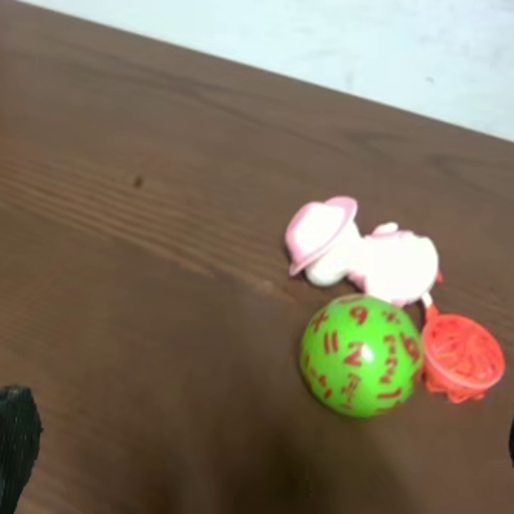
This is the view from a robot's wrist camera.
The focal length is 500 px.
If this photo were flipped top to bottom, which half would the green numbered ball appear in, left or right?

right

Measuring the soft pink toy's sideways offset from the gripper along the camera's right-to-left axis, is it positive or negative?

negative

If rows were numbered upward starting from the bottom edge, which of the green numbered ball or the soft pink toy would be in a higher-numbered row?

the soft pink toy

